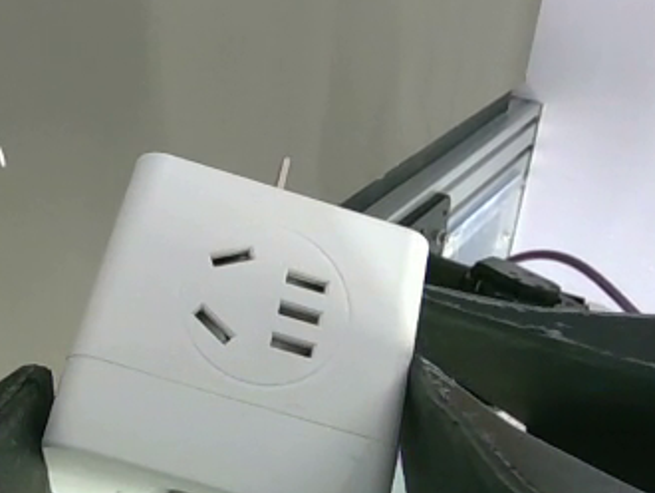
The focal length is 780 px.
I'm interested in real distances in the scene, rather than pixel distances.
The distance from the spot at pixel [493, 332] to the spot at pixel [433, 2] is 38.2 cm.
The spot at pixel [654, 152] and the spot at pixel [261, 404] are 71.2 cm apart.
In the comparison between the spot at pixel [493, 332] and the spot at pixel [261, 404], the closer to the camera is the spot at pixel [261, 404].
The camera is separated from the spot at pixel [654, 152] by 75.9 cm.
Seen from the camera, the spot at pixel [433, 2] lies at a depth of 52.4 cm.
